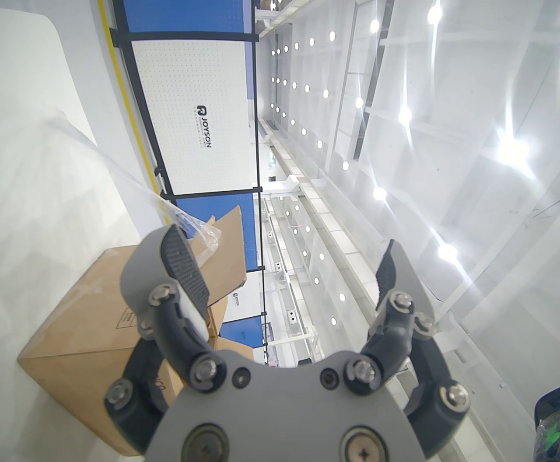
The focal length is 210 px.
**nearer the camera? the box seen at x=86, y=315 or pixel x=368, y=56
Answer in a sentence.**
The box seen at x=86, y=315 is closer.

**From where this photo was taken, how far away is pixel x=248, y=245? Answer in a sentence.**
The depth is 3.21 m.

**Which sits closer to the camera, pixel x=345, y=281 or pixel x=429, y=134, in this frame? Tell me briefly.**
Looks like pixel x=429, y=134.

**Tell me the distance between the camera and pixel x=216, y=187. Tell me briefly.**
Roughly 2.52 m from the viewpoint.

